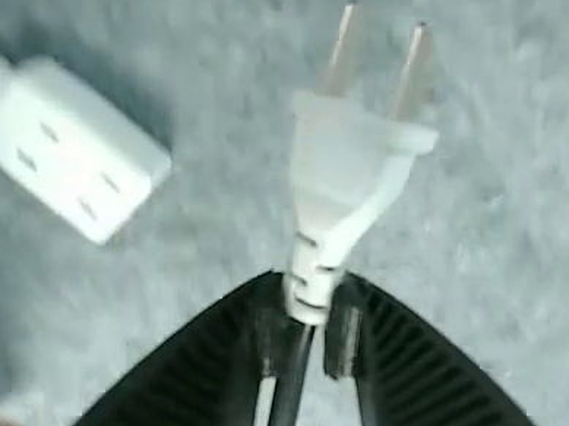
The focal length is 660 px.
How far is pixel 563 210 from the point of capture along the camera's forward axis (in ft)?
0.679

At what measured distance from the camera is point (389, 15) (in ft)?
0.598

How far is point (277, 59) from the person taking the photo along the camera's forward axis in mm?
192

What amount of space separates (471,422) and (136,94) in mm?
147

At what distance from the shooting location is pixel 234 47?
0.192 metres

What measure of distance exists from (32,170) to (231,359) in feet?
0.423

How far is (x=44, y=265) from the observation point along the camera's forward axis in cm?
23.6

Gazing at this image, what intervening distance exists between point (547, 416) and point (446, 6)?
0.161 meters

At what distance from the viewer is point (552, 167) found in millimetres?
200

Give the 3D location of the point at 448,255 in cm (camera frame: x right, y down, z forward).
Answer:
(5.5, 1.4, 21.8)

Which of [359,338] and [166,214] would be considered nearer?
[359,338]

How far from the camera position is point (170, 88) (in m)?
0.201

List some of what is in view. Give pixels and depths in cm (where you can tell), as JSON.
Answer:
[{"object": "white outlet socket", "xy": [70, 145], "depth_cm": 20.6}, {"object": "white two-prong plug", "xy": [347, 158]}]

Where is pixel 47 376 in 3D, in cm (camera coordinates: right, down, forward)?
(-8.6, 5.9, 25.9)

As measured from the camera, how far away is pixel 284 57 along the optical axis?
19.2 cm

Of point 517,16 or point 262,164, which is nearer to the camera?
point 517,16

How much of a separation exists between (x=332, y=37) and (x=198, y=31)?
0.039 meters
